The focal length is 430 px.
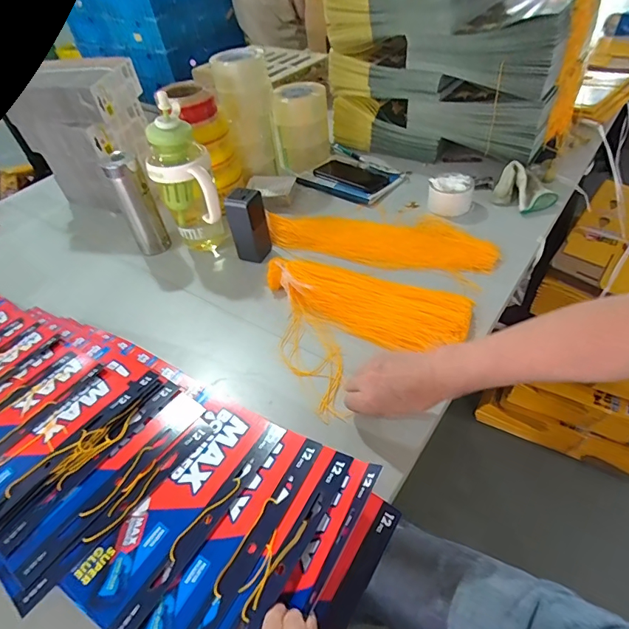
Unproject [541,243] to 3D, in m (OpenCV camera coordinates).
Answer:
(0.404, -0.126, 0.773)

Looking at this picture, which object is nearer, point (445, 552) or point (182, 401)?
point (182, 401)

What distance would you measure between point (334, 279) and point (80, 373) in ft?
1.250

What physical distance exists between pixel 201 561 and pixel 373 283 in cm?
44.7

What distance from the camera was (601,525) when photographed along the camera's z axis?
3.706 ft

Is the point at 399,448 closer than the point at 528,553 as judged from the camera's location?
Yes

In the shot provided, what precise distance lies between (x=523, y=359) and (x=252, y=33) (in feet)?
6.423

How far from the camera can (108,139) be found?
2.761 ft

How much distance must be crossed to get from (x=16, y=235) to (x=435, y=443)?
119.0 cm

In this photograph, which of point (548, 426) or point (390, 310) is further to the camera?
point (548, 426)

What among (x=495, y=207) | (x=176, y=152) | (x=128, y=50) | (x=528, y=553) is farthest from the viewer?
(x=128, y=50)

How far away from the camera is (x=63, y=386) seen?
547 millimetres

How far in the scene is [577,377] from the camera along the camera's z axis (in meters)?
0.412

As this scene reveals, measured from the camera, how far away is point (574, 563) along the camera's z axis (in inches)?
44.05

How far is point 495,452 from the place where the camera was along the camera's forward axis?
4.118 feet

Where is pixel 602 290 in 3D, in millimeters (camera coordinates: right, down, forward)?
(657, -55, 993)

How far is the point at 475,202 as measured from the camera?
2.784ft

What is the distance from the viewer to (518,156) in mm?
874

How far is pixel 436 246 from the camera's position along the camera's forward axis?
768 millimetres

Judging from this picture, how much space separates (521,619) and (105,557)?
0.431m

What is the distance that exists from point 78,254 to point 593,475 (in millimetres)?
1390

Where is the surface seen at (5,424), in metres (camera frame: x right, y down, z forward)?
(-0.369, 0.131, 0.518)

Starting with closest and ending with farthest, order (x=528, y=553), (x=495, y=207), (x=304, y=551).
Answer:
(x=304, y=551)
(x=495, y=207)
(x=528, y=553)
